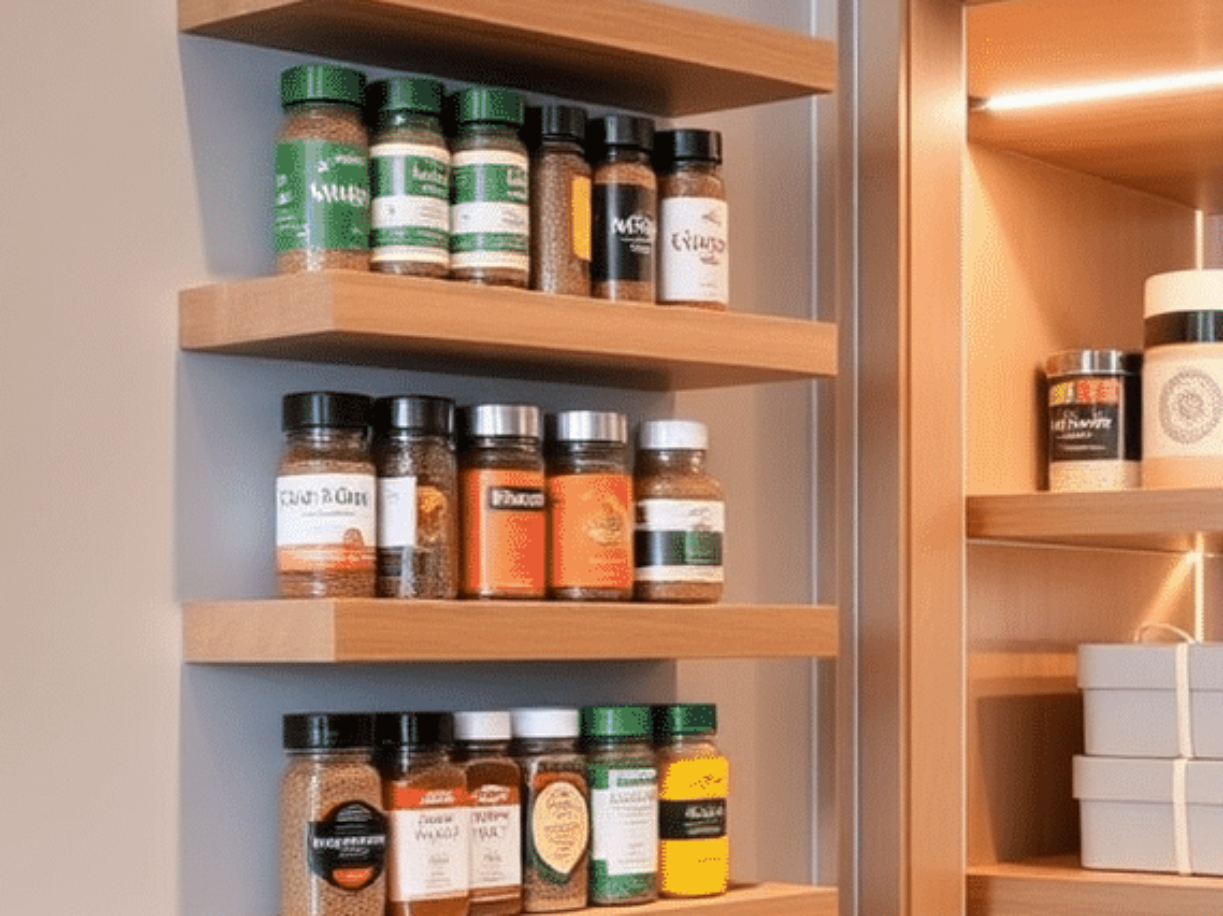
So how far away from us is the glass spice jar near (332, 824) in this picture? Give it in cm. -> 218 cm
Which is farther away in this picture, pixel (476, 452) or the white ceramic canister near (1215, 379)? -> the white ceramic canister near (1215, 379)
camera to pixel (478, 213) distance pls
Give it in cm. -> 223 cm
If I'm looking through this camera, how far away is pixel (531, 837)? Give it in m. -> 2.28 m
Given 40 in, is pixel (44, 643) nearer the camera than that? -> nope
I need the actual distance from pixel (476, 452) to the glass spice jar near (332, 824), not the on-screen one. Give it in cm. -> 23 cm
